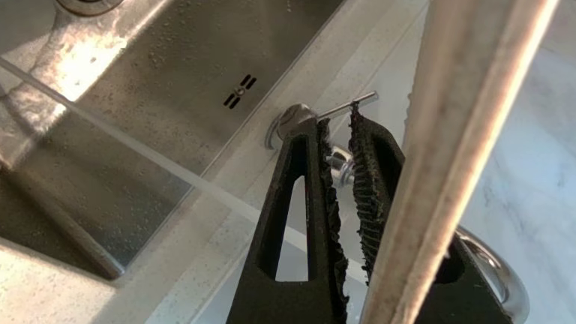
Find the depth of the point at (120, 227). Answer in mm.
~531 mm
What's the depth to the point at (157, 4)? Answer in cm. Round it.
~63 cm
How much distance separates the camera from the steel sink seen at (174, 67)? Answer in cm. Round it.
~60 cm
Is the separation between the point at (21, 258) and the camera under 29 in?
yes
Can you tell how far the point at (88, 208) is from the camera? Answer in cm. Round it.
~54 cm
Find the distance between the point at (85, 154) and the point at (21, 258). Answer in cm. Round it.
~23 cm
